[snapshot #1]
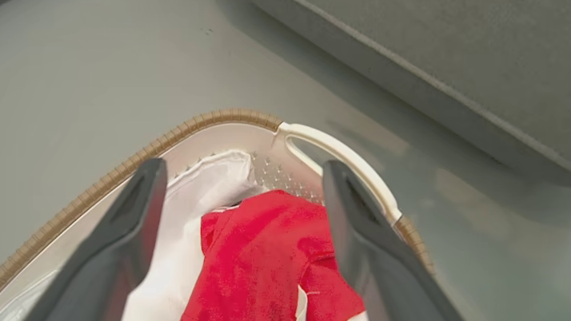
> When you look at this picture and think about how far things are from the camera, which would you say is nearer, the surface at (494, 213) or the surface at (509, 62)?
surface at (509, 62)
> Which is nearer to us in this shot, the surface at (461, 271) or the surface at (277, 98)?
surface at (461, 271)
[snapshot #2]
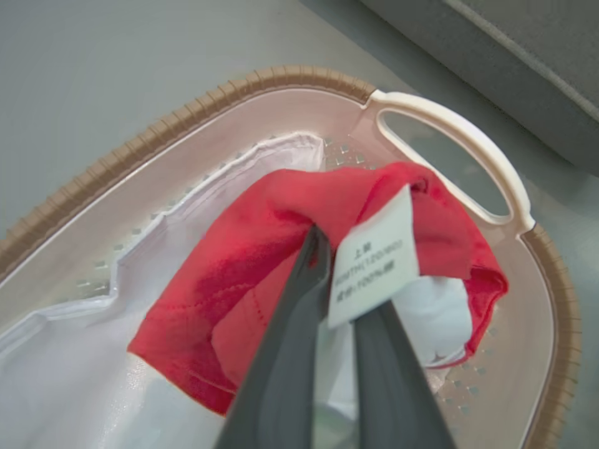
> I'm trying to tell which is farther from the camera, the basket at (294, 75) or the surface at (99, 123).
surface at (99, 123)
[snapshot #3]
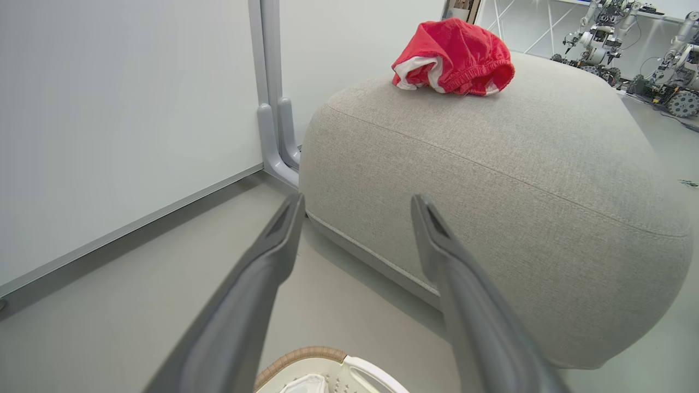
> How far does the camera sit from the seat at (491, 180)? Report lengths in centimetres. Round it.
33
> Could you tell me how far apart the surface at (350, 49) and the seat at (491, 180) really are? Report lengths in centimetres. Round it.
71
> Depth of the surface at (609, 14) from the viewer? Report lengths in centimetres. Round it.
208
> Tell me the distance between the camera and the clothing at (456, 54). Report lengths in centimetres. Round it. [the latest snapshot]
41
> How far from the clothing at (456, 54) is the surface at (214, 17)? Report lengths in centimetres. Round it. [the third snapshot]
46
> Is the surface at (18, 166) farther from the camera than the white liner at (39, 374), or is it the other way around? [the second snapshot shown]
surface at (18, 166)
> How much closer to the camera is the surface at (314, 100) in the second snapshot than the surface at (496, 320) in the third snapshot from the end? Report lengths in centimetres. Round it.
26
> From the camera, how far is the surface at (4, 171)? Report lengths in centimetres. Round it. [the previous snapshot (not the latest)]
31
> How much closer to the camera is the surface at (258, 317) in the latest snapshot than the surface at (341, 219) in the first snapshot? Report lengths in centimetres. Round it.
3
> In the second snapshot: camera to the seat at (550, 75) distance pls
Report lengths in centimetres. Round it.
24
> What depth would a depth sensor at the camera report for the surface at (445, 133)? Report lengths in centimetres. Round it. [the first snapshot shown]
57
